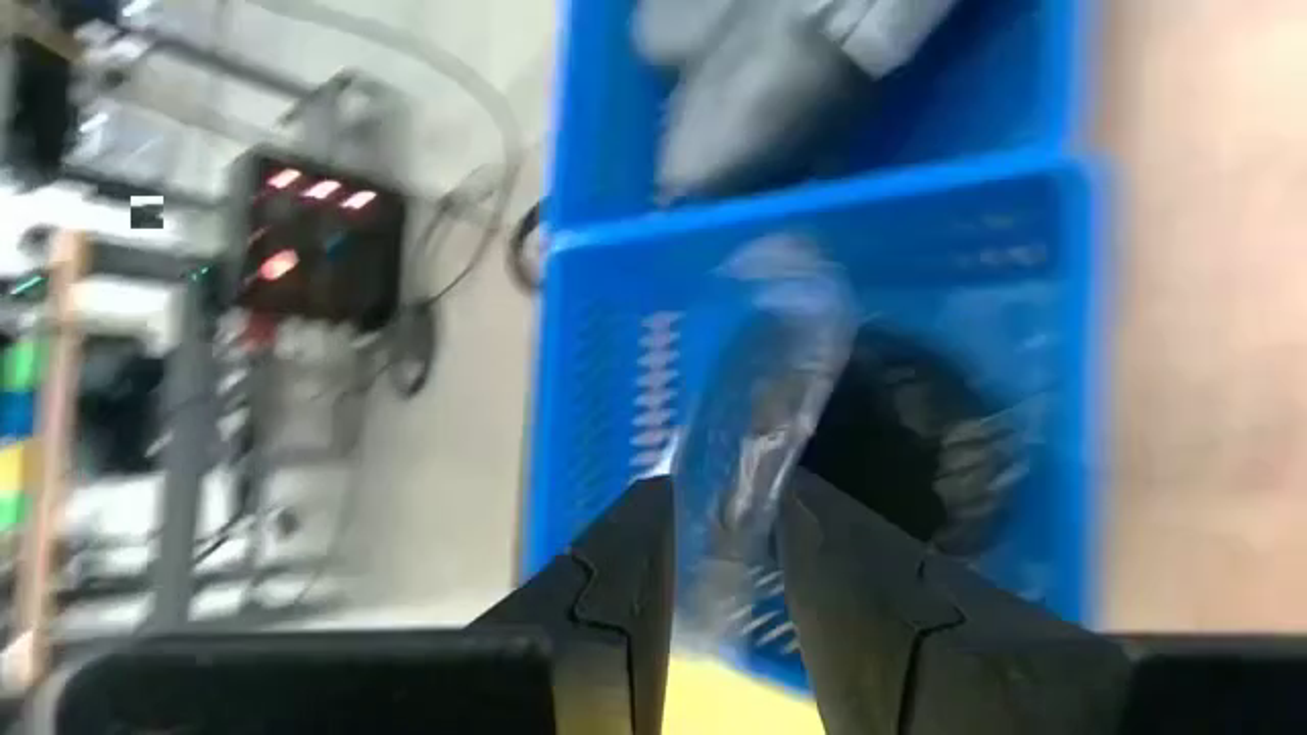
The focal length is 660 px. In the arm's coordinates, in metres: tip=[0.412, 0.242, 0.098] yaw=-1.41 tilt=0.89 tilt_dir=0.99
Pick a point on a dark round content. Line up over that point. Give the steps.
Dark round content: pixel (913, 433)
Where the gripper would land: (913, 495)
Gap right in the image ≈ 0.000 m
Gap up in the image ≈ 0.015 m
Image right, in the arm's axes = (cos(yaw), sin(yaw)) = (cos(-1.41), sin(-1.41)) = (0.160, -0.987)
Image up, in the arm's axes = (-sin(yaw), cos(yaw)) = (0.987, 0.160)
Move = gap right × image right + gap up × image up = 0.000 × (0.160, -0.987) + 0.015 × (0.987, 0.160) = (0.015, 0.002) m
Goal = tip + move = (0.412, 0.242) + (0.015, 0.002) = (0.427, 0.244) m
Length of the move = √(0.015² + 0.002²) = 0.015 m
Lined up to begin with (within 0.02 m)? 0.015 < 0.02, so yes
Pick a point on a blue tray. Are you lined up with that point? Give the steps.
Blue tray: pixel (603, 388)
Where the gripper would land: (913, 495)
Gap right in the image ≈ -0.093 m
Gap up in the image ≈ 0.036 m
Image right, in the arm's axes = (cos(yaw), sin(yaw)) = (cos(-1.41), sin(-1.41)) = (0.160, -0.987)
Image up, in the arm's axes = (-sin(yaw), cos(yaw)) = (0.987, 0.160)
Move = gap right × image right + gap up × image up = -0.093 × (0.160, -0.987) + 0.036 × (0.987, 0.160) = (0.021, 0.098) m
Goal = tip + move = (0.412, 0.242) + (0.021, 0.098) = (0.433, 0.340) m
Length of the move = √(0.021² + 0.098²) = 0.100 m
Lined up (within 0.02 m)? 0.100 ≥ 0.02, so no
